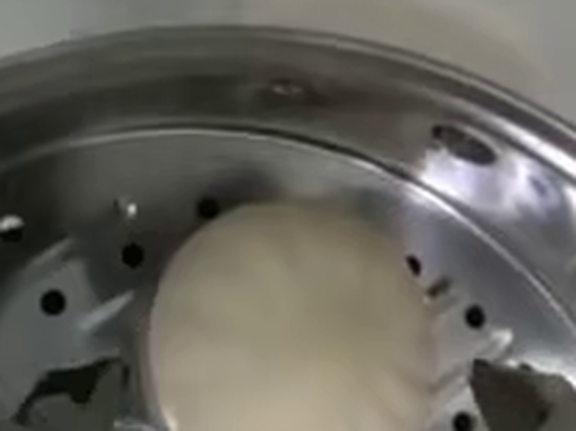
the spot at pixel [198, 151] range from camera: 26 centimetres.
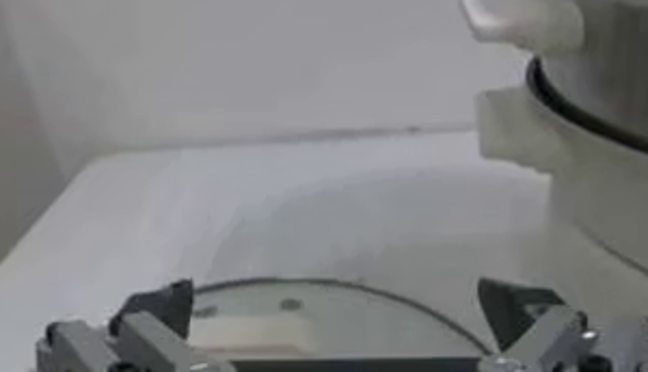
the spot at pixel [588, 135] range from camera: 30 centimetres.
